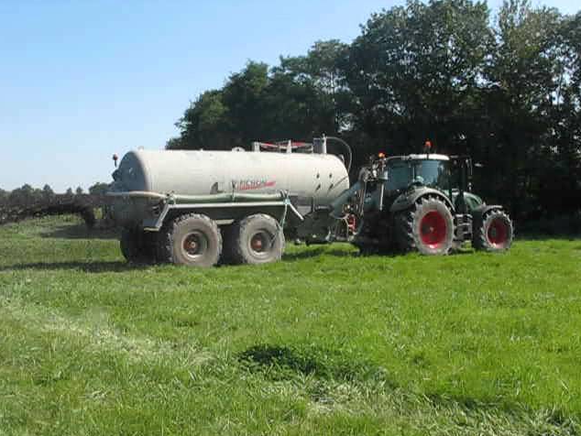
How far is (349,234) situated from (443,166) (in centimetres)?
283

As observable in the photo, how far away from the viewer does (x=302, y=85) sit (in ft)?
115

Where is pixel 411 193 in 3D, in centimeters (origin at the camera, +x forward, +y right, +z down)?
(1434, 253, -51)

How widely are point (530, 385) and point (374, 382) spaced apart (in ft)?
3.44

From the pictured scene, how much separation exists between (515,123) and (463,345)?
76.2 ft

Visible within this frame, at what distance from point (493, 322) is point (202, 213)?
26.4ft

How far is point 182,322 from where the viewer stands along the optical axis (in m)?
7.25

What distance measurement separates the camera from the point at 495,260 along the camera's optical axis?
12.8 m

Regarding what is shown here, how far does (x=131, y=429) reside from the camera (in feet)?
13.3

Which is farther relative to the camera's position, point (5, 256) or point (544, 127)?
point (544, 127)

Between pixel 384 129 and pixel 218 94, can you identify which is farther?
pixel 218 94

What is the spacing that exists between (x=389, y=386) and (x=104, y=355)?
2.38 meters

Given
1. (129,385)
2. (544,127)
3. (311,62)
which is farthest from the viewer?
(311,62)

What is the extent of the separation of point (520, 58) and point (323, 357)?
25708 mm

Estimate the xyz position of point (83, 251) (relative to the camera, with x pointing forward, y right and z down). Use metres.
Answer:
(17.11, -5.14, 0.83)

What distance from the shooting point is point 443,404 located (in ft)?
14.6

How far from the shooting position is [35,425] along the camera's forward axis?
4182mm

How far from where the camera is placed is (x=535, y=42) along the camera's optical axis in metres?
28.3

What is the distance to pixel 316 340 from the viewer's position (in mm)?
5823

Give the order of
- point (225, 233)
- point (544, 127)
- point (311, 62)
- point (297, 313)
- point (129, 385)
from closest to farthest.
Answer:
point (129, 385) → point (297, 313) → point (225, 233) → point (544, 127) → point (311, 62)

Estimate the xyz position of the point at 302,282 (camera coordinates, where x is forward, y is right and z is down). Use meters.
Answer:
(10.44, 0.19, 0.98)

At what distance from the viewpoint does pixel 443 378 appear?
4862 millimetres
